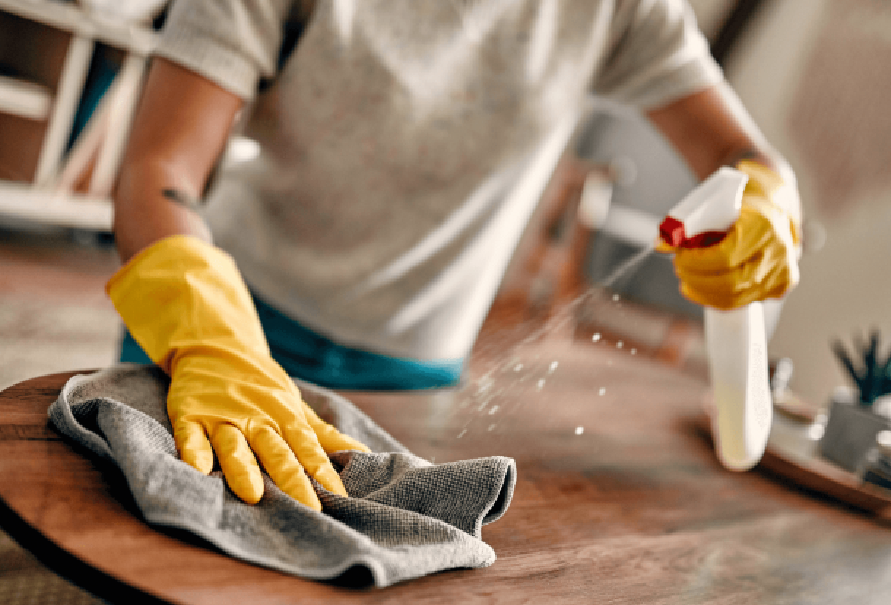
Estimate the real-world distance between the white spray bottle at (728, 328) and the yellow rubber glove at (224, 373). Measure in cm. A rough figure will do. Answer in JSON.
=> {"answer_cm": 45}
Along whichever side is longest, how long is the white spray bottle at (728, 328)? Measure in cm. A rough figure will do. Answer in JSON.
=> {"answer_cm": 26}
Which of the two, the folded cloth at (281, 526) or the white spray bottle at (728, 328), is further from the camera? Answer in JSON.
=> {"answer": "white spray bottle"}
